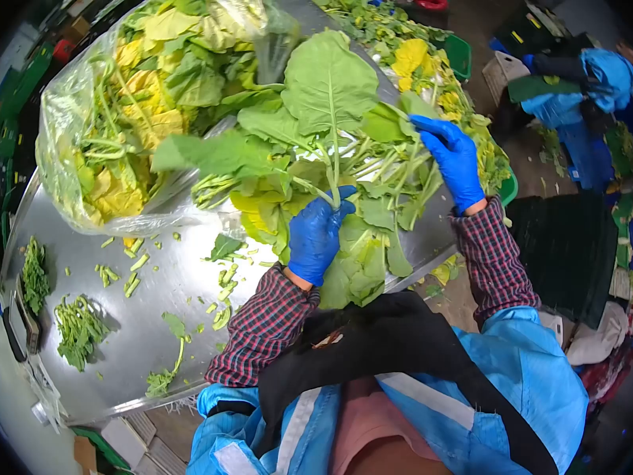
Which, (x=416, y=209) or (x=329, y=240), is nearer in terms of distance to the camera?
(x=329, y=240)

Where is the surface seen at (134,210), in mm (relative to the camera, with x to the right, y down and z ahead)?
(-375, -59, 398)

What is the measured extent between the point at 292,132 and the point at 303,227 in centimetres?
12.4

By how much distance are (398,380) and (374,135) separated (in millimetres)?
502

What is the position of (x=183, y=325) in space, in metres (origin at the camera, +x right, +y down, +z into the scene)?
(-0.343, 0.222, 0.531)

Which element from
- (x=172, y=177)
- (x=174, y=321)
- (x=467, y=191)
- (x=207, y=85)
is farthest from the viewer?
(x=174, y=321)

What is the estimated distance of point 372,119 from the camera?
51.0cm

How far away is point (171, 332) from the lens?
52.5 centimetres

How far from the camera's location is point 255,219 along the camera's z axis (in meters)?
0.457

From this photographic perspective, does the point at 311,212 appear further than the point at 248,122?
Yes

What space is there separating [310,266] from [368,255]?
213 millimetres

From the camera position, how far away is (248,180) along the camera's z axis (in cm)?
41.8

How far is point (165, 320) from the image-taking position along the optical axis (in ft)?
1.722

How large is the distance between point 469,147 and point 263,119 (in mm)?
255

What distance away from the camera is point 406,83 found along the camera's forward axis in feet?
2.116

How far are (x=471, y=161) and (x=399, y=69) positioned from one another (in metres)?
0.570

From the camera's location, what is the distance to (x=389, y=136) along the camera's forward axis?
1.679ft

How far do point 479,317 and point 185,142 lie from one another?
48.3cm

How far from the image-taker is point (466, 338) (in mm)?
242

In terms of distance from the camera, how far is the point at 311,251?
0.310m

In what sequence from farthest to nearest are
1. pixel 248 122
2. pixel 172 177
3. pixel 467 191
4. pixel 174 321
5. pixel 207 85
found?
pixel 174 321 > pixel 172 177 > pixel 207 85 > pixel 467 191 > pixel 248 122

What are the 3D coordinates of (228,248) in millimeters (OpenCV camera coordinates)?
(-195, 24, 513)

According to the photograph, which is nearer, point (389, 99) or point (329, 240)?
point (329, 240)
